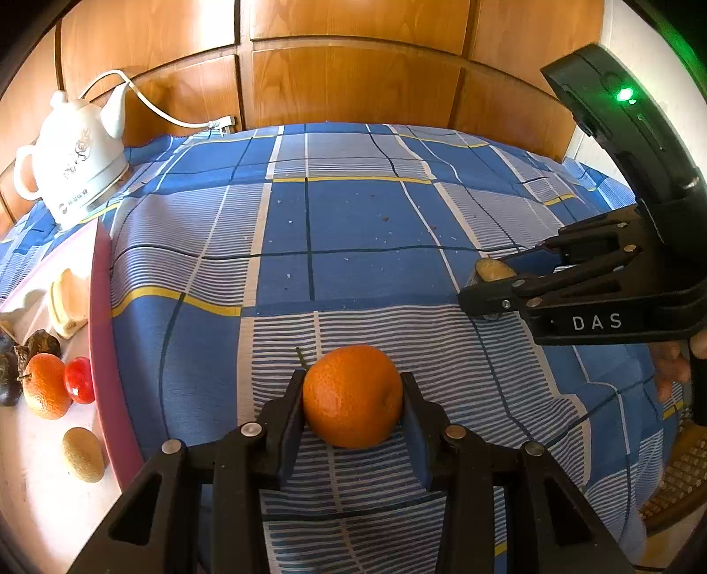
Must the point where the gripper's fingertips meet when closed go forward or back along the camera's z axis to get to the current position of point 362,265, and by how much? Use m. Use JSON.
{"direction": "forward", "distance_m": 0.046}

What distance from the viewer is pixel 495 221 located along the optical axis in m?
0.23

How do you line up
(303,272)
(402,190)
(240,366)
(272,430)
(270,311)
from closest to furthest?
1. (272,430)
2. (240,366)
3. (270,311)
4. (303,272)
5. (402,190)

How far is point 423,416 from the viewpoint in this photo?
0.08 m

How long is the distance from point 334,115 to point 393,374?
0.46m

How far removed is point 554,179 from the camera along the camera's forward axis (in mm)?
360

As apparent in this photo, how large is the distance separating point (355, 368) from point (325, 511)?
0.06 m

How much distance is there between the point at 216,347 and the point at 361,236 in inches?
5.01

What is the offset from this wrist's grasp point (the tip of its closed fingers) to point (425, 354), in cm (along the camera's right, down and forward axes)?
(3.9, -1.0, 0.9)

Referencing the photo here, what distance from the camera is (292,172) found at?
251 millimetres

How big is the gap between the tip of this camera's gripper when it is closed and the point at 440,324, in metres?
0.06

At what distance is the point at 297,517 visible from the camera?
8.1 centimetres

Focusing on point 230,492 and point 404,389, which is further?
point 404,389

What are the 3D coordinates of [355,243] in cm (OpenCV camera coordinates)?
(0.3, -4.6, 19.0)

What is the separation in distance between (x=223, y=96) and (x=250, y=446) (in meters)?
0.50

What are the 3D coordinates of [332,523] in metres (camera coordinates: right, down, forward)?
(-0.008, 0.086, 0.083)

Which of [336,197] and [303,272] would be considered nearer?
[303,272]

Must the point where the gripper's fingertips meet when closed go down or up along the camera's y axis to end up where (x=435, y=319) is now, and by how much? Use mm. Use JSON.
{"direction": "up", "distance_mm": 28}

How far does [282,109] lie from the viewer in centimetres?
36.1

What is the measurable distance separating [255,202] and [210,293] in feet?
0.36

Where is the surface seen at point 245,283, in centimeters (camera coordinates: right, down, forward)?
(-6.5, -1.5, 15.9)

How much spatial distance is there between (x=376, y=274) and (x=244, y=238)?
0.10m

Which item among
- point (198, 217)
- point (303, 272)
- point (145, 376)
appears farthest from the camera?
point (198, 217)

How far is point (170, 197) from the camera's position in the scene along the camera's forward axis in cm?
21.2

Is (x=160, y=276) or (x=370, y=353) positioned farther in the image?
(x=160, y=276)

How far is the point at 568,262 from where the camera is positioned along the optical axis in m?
0.13

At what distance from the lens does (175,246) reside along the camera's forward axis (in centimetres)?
16.3
